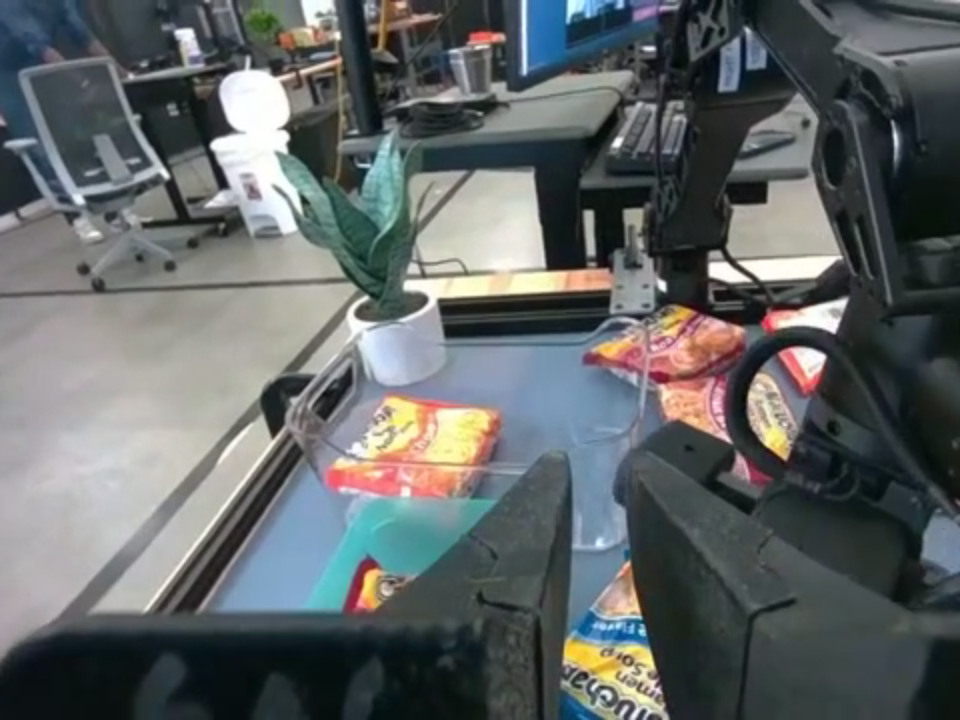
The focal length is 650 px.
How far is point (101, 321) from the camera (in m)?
3.200
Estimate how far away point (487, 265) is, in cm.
310.2
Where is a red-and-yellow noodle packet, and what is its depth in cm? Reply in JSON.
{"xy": [691, 399], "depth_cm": 53.5}
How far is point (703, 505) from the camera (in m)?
0.084
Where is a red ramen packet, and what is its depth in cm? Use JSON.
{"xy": [425, 431], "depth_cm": 53.7}
